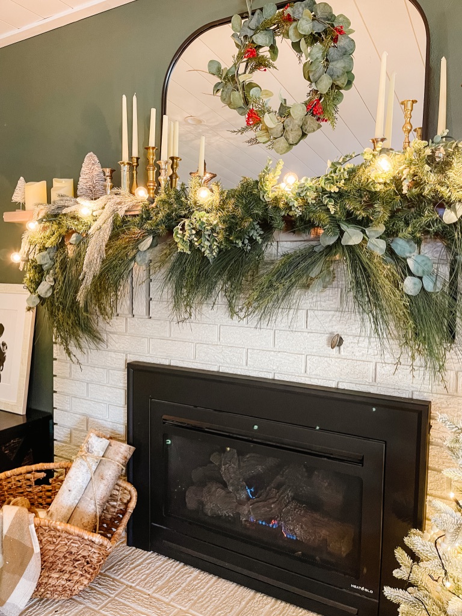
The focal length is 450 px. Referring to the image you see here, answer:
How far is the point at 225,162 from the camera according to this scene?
1583 millimetres

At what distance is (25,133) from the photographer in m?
2.22

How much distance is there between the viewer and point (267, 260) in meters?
1.44

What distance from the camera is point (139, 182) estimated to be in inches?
74.0

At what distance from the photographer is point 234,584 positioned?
1640mm

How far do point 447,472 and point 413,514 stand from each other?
341mm

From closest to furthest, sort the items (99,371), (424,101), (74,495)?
(424,101)
(74,495)
(99,371)

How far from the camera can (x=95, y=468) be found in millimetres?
1659

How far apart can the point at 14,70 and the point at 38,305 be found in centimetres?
119

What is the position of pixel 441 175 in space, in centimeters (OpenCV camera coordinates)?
(51, -32, 109)

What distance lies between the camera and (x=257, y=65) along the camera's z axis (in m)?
1.42

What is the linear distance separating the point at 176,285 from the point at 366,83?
875 mm

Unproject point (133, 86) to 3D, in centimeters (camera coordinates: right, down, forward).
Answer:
(-40, -92, 187)

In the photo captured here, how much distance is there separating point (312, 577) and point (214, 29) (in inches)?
76.8

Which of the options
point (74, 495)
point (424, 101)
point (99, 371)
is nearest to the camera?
point (424, 101)

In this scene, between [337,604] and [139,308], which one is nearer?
[337,604]

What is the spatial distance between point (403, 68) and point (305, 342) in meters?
0.88

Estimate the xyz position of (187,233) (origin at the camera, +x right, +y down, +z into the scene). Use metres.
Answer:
(-0.13, -0.23, 1.37)

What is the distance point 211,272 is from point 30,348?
1236 mm

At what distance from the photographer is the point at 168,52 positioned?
1773 mm

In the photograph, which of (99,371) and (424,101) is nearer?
(424,101)

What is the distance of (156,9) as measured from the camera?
1.80 metres
